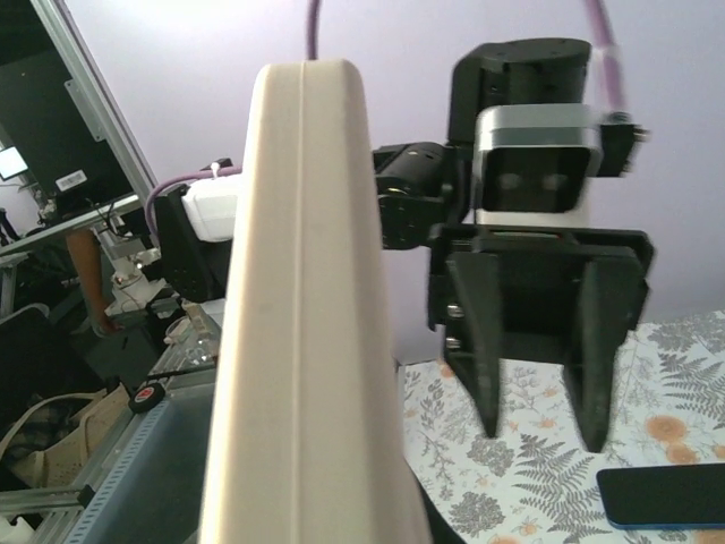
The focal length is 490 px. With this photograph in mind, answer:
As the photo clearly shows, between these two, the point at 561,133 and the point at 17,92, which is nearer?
the point at 561,133

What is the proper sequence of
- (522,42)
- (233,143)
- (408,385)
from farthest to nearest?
(408,385), (233,143), (522,42)

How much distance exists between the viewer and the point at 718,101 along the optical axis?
0.674m

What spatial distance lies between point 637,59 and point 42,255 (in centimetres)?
380.9

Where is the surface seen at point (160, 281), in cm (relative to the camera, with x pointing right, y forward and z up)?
(-64.7, 150.4, -3.2)

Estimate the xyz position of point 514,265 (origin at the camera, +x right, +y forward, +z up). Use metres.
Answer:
(0.071, 0.237, 0.003)

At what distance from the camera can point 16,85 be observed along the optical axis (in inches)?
30.96

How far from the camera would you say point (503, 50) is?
28.2cm

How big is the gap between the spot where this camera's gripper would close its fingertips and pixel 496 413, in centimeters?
11.8

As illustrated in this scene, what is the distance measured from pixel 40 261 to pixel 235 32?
345.9 centimetres

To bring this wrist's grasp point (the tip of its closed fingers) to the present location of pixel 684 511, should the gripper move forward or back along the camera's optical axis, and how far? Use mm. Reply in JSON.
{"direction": "back", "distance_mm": 28}

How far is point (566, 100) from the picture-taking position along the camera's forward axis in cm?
26.2

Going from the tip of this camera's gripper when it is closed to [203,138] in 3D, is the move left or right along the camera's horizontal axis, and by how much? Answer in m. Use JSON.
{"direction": "left", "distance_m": 0.251}

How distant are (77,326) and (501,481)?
338.2 cm

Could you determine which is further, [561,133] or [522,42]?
[522,42]

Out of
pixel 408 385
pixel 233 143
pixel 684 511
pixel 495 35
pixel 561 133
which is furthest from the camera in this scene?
pixel 408 385

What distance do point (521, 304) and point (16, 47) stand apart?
4276 millimetres

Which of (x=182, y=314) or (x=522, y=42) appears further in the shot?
(x=182, y=314)

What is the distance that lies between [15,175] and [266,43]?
11.909 feet

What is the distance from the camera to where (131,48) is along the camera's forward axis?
27.88 inches

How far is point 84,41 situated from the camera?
71.1 cm

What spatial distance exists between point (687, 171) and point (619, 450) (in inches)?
30.73

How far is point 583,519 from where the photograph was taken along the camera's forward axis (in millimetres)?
538

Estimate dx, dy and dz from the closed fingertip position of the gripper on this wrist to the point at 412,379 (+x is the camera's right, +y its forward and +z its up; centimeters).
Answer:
(8.9, 73.5, -14.6)

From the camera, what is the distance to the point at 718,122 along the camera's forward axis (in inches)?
26.99

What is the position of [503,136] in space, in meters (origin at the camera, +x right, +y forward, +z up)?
(0.055, 0.196, 0.053)

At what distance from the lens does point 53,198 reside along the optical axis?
2.793 feet
